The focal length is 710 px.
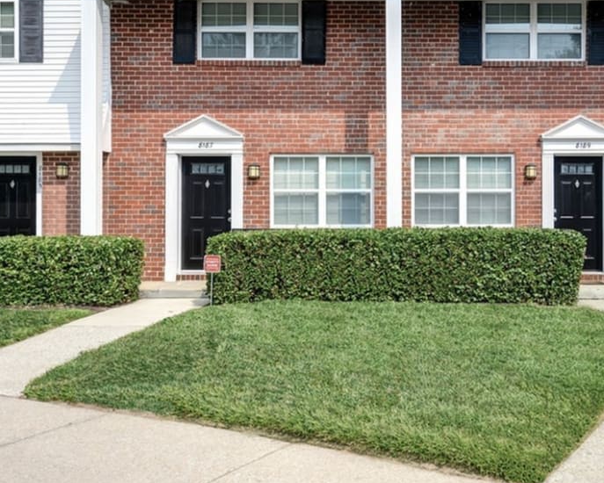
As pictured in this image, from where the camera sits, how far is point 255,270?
9.76 m

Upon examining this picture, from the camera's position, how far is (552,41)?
1257 centimetres

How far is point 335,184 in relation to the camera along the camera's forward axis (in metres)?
12.7

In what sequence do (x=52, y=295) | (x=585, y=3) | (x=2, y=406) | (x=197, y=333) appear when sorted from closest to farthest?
(x=2, y=406) → (x=197, y=333) → (x=52, y=295) → (x=585, y=3)

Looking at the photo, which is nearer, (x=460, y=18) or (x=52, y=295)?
(x=52, y=295)

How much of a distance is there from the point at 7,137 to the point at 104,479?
9988mm

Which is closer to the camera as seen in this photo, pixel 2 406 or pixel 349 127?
pixel 2 406

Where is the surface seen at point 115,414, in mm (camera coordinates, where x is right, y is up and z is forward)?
(-1348, -1248, 5194)

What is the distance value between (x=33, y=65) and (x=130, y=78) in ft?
5.47

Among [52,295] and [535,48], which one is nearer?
[52,295]

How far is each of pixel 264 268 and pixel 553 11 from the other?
7.27m

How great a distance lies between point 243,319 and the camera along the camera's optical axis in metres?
8.15

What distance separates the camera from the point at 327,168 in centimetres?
1274

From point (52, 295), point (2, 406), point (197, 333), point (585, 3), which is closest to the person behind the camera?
point (2, 406)

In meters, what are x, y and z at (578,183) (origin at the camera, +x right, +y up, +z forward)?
(4.98, 1.05, 12.64)

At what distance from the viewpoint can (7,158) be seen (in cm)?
1296

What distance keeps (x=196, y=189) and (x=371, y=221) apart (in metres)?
3.22

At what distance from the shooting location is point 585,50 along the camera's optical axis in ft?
41.0

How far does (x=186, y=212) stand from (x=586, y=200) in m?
7.20

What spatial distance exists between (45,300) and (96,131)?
3.18m

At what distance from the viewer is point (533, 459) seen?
395 cm

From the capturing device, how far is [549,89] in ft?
41.2

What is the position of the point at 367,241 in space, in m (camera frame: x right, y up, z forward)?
(0.91, 0.01, 9.77)
